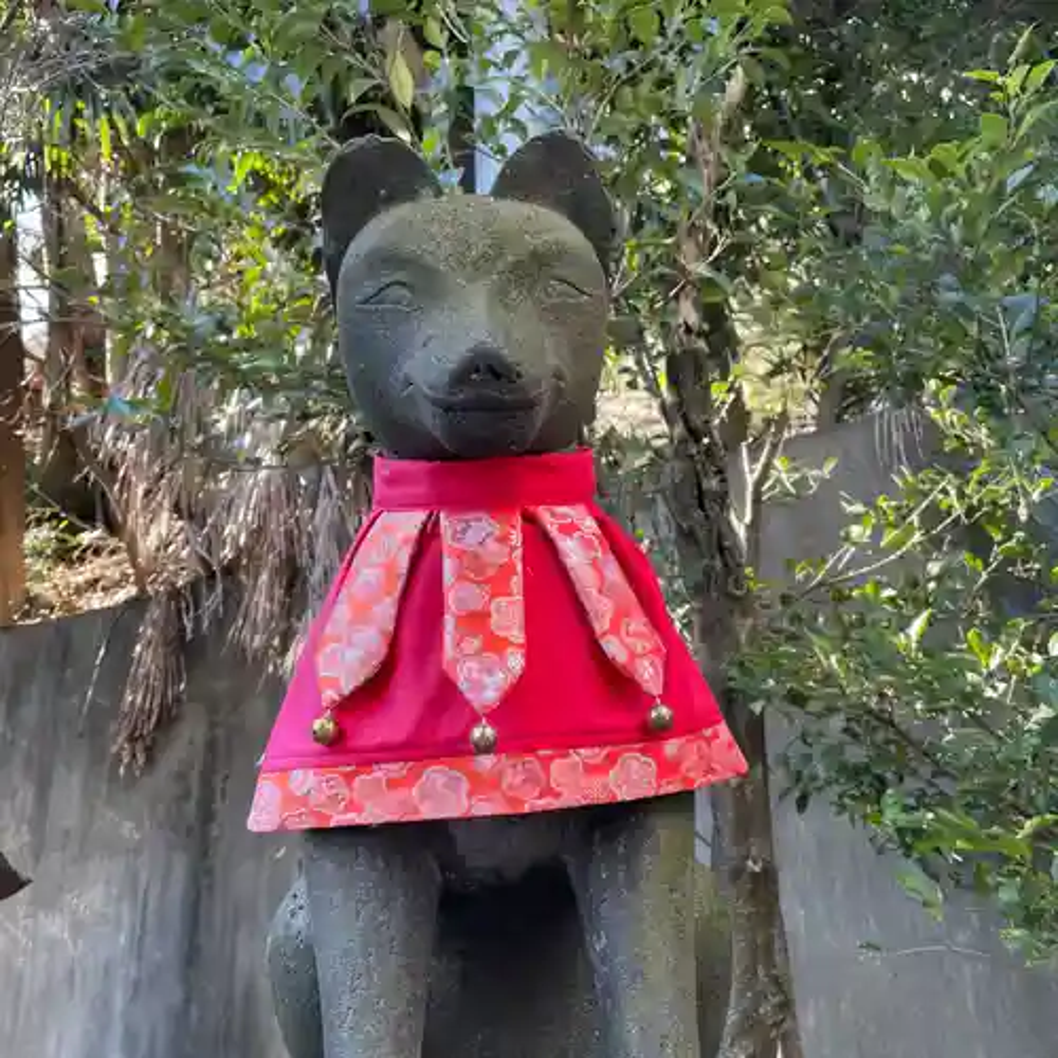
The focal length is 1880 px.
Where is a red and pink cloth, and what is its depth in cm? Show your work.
Position in the image: (487, 663)
Endpoints: (280, 714), (665, 616)
Size in the image = √((665 − 280)² + (714 − 616)²) = 397 px
True size ≈ 28.9 cm
Distance from the camera = focal length × true size ÷ size in the image = 1880 × 28.9 ÷ 397 = 136.9 cm
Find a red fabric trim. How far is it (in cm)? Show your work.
Position in the image: (491, 783)
Endpoints: (250, 813), (741, 758)
Size in the image = √((741 − 250)² + (813 − 758)²) = 494 px
True size ≈ 35.0 cm
Distance from the camera = focal length × true size ÷ size in the image = 1880 × 35.0 ÷ 494 = 133.2 cm
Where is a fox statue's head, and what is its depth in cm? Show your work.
Position in the image: (468, 299)
Endpoints: (400, 142), (511, 451)
Size in the image = √((511 − 400)² + (451 − 142)²) = 328 px
True size ≈ 24.1 cm
Distance from the camera = focal length × true size ÷ size in the image = 1880 × 24.1 ÷ 328 = 138.1 cm
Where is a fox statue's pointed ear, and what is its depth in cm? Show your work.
Position in the image: (369, 191)
Endpoints: (324, 269), (405, 144)
Size in the image = √((405 − 324)² + (269 − 144)²) = 149 px
True size ≈ 11.3 cm
Distance from the camera = focal length × true size ÷ size in the image = 1880 × 11.3 ÷ 149 = 142.6 cm
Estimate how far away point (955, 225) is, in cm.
145.0
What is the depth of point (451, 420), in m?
1.314
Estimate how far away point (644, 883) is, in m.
1.344
